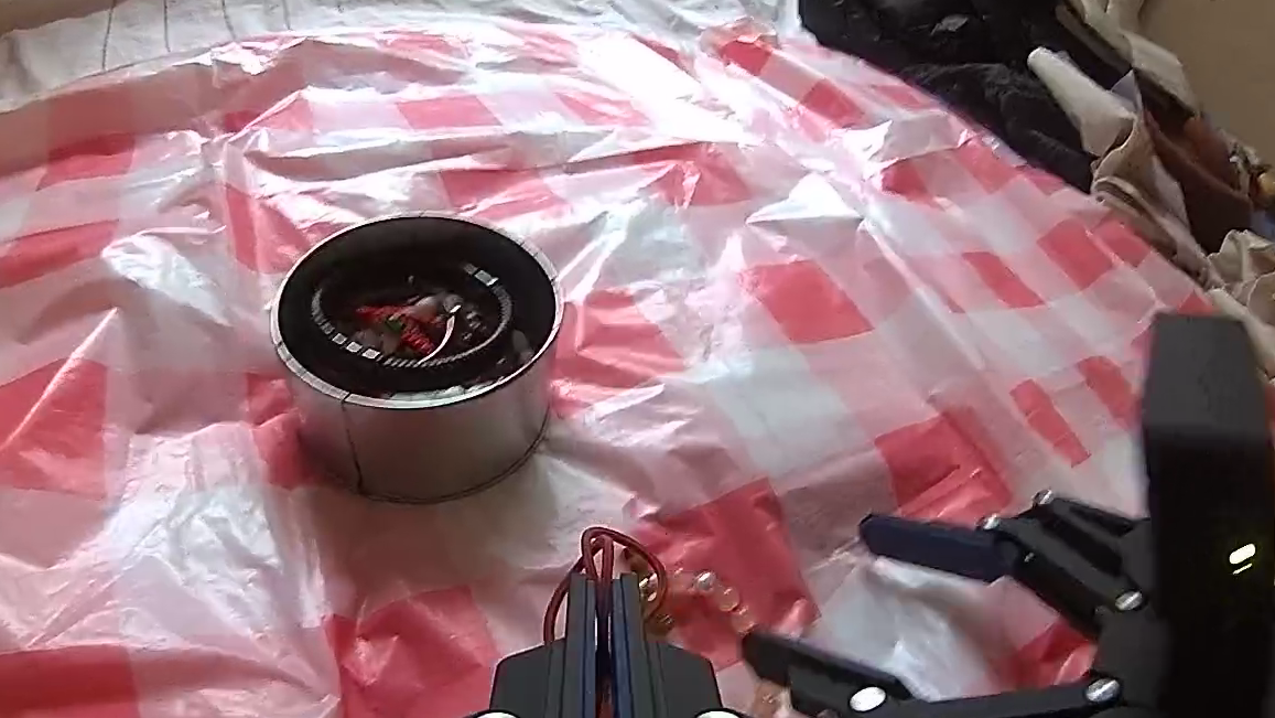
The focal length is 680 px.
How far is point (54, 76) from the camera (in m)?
0.347
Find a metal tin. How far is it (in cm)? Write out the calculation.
Location: (402, 449)
Opposite edges: (293, 392), (561, 317)
Apparent size = √((561 − 293)² + (392 − 317)²) = 278 px
Real size ≈ 9.1 cm
Distance = focal length × real size ÷ apparent size = 680 × 9.1 ÷ 278 = 22.3 cm
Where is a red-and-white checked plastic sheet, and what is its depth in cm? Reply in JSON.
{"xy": [41, 579], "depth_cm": 13.8}
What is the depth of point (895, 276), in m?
0.321
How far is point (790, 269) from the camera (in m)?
0.334
